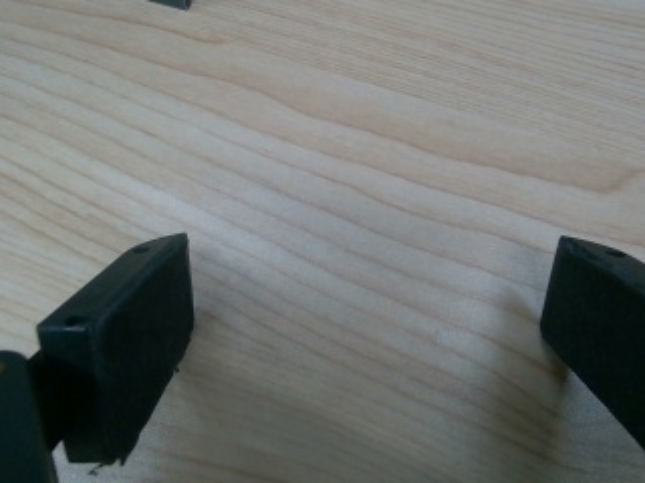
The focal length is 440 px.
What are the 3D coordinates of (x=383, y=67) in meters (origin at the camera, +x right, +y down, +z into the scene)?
(0.020, -0.056, 0.140)

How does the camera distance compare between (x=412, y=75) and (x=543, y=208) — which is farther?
(x=412, y=75)

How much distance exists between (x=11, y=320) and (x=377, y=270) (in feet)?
0.290

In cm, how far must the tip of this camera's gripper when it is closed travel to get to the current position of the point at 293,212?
2.4

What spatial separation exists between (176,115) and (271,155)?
33 mm

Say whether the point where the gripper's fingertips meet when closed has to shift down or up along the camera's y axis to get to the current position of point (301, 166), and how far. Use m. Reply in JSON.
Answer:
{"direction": "up", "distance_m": 0.030}

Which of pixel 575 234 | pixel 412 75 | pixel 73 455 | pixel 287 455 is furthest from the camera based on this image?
pixel 412 75

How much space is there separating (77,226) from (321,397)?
7.7cm

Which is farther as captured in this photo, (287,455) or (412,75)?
(412,75)

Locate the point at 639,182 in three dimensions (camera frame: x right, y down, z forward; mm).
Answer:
(87, -16, 119)

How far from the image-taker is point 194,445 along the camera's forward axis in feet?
0.297

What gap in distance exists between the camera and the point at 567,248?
84mm

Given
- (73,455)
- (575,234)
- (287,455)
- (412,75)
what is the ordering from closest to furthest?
(73,455) → (287,455) → (575,234) → (412,75)

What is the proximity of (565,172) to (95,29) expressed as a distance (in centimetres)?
15.8

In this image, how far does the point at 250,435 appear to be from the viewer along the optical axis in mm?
91

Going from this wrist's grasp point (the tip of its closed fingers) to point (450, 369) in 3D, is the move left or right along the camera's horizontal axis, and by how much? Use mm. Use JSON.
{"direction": "right", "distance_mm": 19}

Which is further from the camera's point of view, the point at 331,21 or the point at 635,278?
the point at 331,21

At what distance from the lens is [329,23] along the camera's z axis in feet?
0.492

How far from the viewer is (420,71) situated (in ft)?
0.456

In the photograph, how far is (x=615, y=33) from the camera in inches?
5.77

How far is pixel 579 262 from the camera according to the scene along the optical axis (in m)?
0.080

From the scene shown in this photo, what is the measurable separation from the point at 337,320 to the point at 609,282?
0.180ft

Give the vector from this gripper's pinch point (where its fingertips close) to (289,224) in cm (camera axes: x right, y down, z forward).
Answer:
(-1.8, -1.3, 0.2)

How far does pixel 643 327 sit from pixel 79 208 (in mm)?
127

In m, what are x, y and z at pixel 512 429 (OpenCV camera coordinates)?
(0.040, 0.040, 0.091)

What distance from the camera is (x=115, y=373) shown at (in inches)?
2.50

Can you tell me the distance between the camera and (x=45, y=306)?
0.343ft
